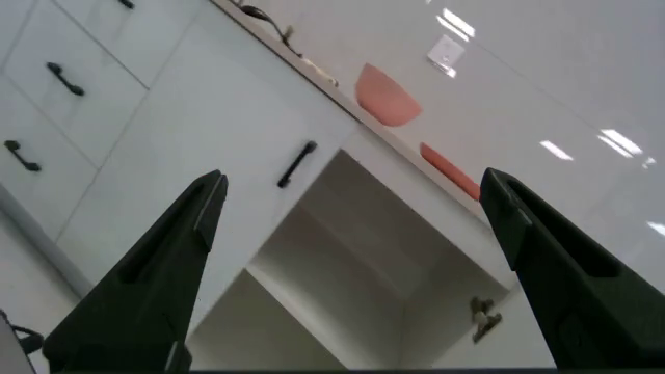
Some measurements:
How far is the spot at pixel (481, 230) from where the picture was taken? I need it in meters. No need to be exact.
The depth is 0.55m.
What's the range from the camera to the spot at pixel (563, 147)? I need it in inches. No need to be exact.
Roughly 40in.
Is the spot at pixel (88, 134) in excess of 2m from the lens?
No.
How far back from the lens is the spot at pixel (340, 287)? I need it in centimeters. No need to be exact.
The camera is 79cm from the spot at pixel (340, 287).
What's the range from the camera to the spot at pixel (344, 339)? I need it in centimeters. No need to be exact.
Roughly 69cm from the viewpoint.
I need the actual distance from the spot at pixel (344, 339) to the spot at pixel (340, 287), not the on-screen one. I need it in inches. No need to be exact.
Somewhere around 5in.
